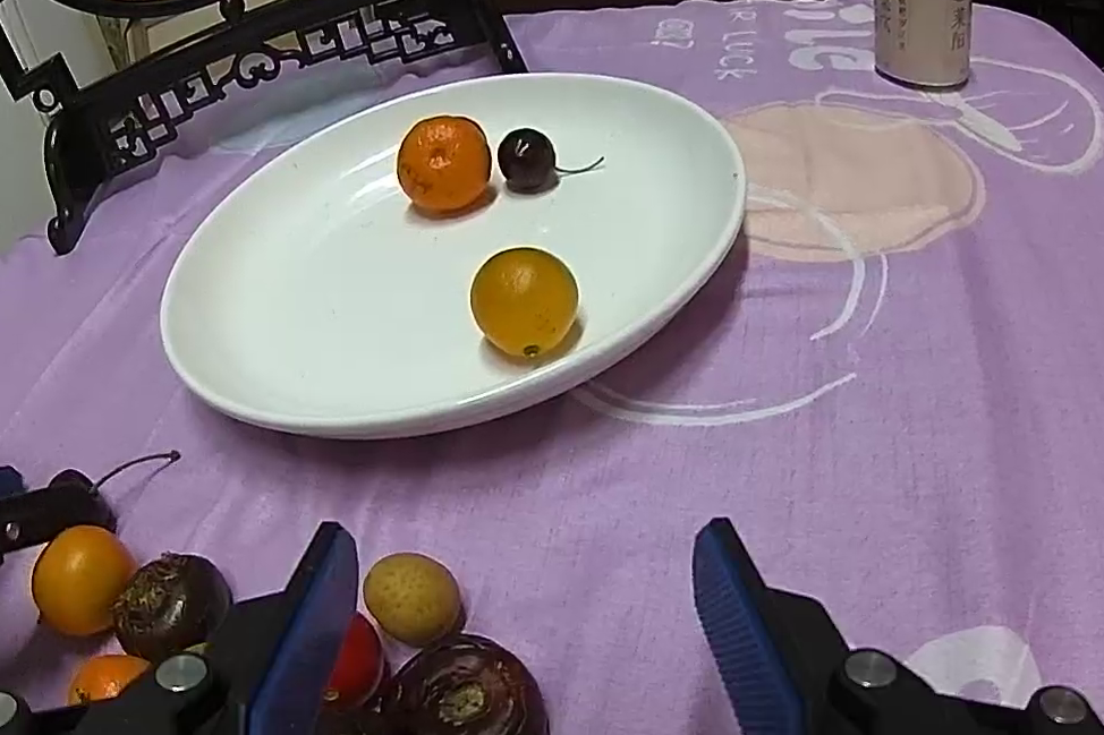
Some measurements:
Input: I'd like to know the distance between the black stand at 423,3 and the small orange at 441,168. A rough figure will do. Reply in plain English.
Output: The small orange at 441,168 lies at a distance from the black stand at 423,3 of about 10 inches.
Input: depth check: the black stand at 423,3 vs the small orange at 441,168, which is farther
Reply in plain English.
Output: As for the black stand at 423,3 and the small orange at 441,168, the farther away is the black stand.
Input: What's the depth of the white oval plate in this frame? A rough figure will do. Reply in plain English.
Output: From the lens, the white oval plate is about 12 inches away.
